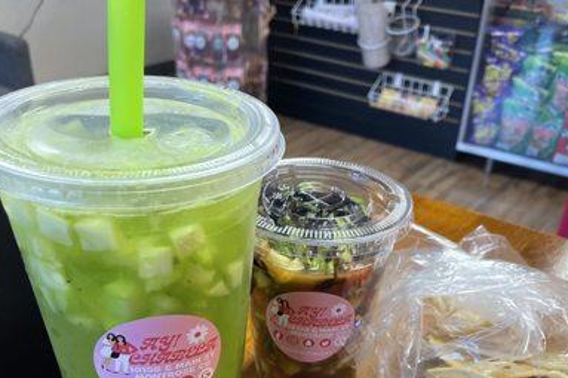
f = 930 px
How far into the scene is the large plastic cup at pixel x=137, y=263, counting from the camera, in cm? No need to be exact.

37 centimetres

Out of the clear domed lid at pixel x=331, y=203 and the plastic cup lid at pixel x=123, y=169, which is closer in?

The plastic cup lid

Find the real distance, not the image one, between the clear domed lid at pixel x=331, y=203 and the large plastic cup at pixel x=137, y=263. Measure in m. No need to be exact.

0.15 metres

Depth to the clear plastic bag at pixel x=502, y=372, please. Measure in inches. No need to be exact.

18 inches

